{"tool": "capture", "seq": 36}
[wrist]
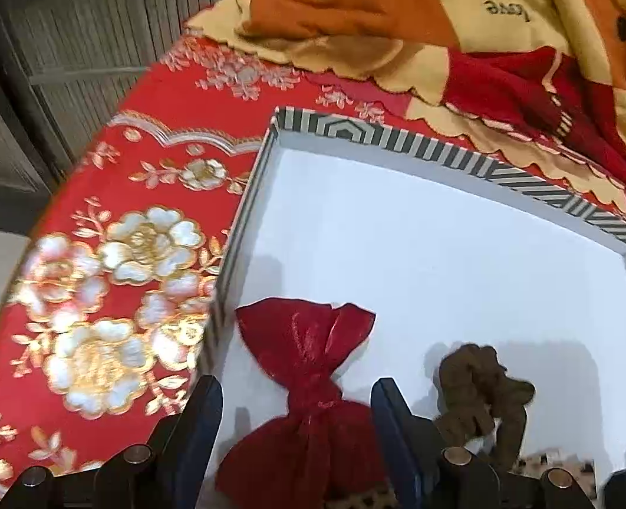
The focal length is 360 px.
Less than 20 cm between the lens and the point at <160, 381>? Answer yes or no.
Yes.
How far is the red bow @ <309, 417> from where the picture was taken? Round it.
14 cm.
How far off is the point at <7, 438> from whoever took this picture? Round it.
13 cm.
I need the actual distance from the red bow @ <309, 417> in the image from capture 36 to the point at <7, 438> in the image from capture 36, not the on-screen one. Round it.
17 cm.
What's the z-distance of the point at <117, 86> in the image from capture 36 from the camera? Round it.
69 cm.
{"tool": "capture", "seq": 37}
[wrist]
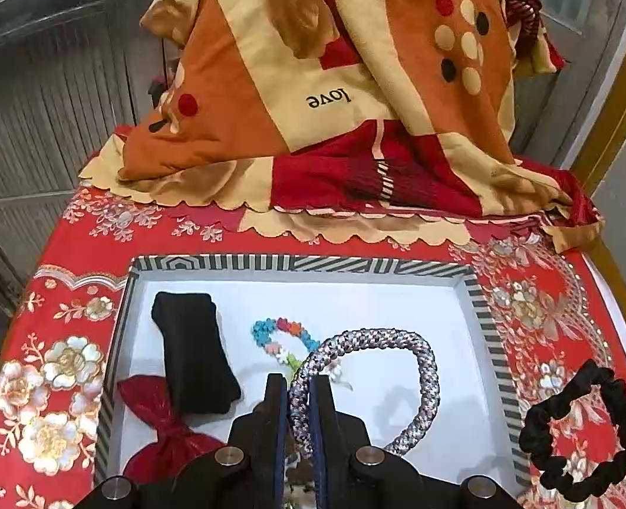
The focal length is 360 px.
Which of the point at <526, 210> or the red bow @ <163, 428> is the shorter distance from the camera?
The red bow @ <163, 428>.
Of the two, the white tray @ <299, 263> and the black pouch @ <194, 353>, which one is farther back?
The white tray.
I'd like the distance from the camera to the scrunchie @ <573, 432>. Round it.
27 cm.
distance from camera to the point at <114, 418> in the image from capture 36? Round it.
15 cm.
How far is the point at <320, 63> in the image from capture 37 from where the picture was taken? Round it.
43 cm.
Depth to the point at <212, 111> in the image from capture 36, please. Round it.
27 cm.
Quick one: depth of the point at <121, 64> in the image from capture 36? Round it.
64 cm.
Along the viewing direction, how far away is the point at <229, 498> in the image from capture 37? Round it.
6 cm.
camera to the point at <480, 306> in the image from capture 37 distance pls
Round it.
33 cm.
